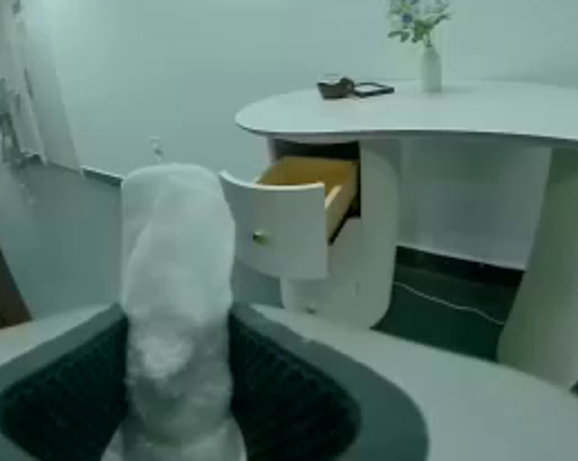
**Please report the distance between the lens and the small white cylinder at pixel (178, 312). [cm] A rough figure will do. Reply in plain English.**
The small white cylinder at pixel (178, 312) lies at roughly 9 centimetres from the camera.

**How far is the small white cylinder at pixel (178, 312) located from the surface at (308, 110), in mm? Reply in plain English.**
The straight-line distance between the small white cylinder at pixel (178, 312) and the surface at (308, 110) is 920 millimetres.

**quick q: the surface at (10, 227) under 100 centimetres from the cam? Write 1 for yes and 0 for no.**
0

